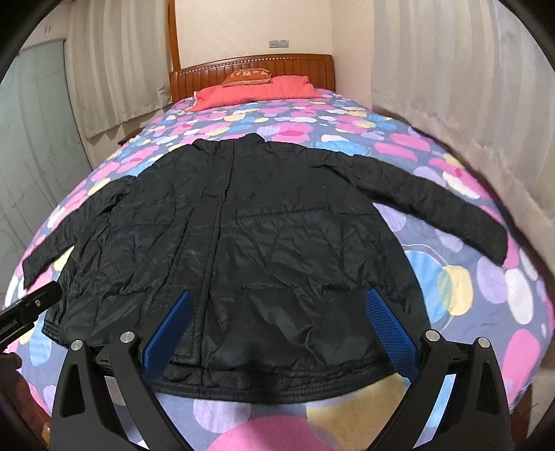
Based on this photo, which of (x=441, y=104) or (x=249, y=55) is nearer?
(x=441, y=104)

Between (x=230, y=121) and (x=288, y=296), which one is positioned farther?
(x=230, y=121)

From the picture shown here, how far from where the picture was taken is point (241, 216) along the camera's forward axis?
29.9 cm

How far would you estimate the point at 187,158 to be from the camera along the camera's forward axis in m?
0.464

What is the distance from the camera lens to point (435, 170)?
0.423m

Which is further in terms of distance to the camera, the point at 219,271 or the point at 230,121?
the point at 230,121

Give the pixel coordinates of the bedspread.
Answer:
[468, 298]

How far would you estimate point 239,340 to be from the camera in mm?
167

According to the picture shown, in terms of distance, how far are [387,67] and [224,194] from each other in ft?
3.075

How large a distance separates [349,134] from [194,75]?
161.1 centimetres

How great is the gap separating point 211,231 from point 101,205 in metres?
0.312

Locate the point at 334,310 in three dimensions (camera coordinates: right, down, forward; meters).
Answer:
(0.053, 0.077, 0.196)

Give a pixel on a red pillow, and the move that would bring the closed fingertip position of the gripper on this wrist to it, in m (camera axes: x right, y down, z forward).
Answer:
[257,92], offset (-0.157, -0.970, 1.057)

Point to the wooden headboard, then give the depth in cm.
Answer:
(295, 66), 138.8 cm

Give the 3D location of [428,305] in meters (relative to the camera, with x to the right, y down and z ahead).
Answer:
(0.182, 0.089, 0.204)

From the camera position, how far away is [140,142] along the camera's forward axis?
0.798 metres

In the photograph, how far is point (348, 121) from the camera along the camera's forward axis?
733 millimetres

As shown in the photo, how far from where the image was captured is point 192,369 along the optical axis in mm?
146

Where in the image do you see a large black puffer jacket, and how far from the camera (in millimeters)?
(243, 236), 272 millimeters

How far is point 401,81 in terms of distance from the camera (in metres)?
0.607

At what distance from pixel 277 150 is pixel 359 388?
0.473 meters
